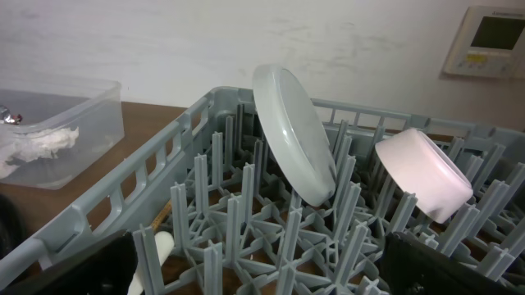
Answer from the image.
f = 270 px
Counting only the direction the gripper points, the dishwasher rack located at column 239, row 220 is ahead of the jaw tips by 0.11 metres.
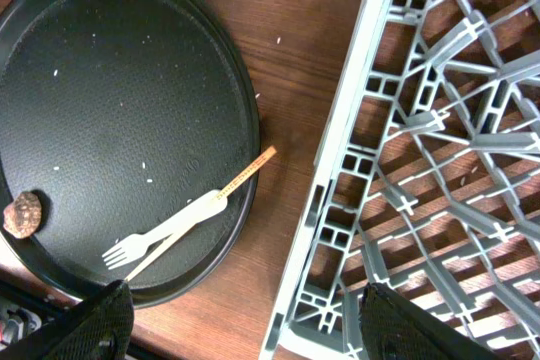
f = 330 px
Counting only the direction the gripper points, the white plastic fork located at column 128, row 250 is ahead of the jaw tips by 0.23 metres.
